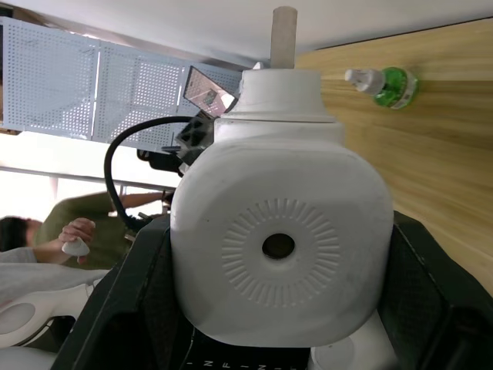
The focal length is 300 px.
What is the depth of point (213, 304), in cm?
7.8
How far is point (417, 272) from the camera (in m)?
0.07
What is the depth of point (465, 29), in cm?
30.5
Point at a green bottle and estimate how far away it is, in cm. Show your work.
Location: (393, 86)
Endpoints: (375, 102), (385, 67)
Size in pixels = √((385 − 375)² + (102 − 67)²) = 36 px
Physical size ≈ 4.0 cm
Distance from the camera = focal length × physical size ÷ size in pixels = 300 × 4.0 ÷ 36 = 33.3 cm
